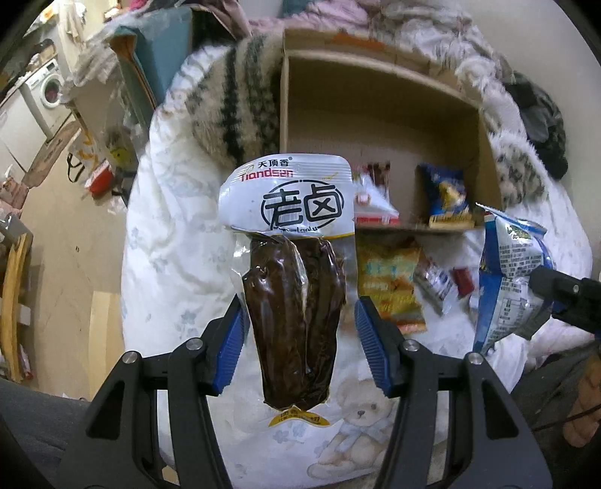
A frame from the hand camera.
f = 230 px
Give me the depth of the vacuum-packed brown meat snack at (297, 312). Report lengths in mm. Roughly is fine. 96
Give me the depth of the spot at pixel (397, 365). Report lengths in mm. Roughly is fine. 67
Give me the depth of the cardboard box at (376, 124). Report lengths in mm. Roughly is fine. 303
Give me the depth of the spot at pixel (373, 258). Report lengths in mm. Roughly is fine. 221
